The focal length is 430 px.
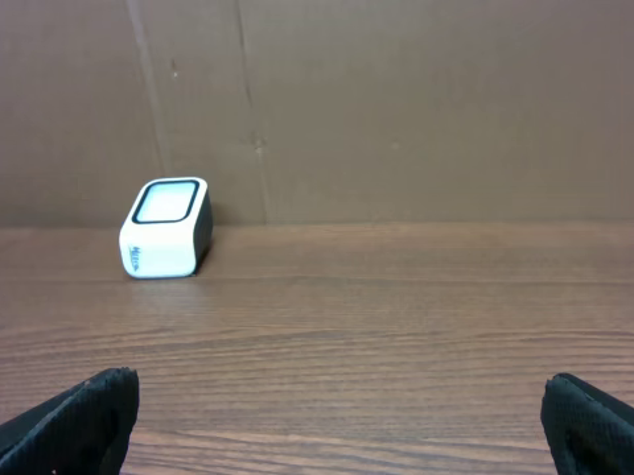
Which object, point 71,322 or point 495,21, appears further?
point 495,21

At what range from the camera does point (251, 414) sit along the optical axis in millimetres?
326

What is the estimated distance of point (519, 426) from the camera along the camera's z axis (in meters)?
0.293

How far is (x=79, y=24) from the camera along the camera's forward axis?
581mm

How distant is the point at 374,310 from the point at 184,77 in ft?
1.336

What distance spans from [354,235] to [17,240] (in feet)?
1.682

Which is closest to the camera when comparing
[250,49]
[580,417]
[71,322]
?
[580,417]

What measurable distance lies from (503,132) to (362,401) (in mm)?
409

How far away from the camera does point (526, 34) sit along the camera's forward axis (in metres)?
0.501

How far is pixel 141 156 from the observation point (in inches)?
25.54

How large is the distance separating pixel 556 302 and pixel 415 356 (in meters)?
0.171

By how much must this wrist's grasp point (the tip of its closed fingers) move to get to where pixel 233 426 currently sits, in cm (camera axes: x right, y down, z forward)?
(-6.6, 10.4, 22.2)

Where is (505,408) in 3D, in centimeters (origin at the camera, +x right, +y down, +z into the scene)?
(13.9, 12.6, 30.8)

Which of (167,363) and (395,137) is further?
(395,137)

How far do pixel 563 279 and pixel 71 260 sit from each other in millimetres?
617

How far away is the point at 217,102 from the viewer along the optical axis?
59.6 cm

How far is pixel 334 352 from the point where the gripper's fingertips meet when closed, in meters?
0.294

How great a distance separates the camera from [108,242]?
0.640m

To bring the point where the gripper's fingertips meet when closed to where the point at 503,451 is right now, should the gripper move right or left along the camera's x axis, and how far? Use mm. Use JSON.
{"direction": "right", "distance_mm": 119}

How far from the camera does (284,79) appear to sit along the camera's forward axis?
1.866 ft

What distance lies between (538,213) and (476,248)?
13.5cm

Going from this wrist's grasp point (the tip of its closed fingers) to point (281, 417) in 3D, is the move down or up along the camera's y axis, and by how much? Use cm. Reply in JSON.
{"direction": "down", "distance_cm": 10.0}

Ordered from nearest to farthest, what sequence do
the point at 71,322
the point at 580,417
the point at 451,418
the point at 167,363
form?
the point at 580,417 → the point at 451,418 → the point at 167,363 → the point at 71,322

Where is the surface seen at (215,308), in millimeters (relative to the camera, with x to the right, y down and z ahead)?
(-106, 75, 461)

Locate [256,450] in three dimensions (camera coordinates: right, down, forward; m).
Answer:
(-0.041, 0.147, 0.297)

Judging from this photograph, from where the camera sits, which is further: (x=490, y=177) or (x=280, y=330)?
(x=490, y=177)

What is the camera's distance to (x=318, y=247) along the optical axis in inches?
22.58
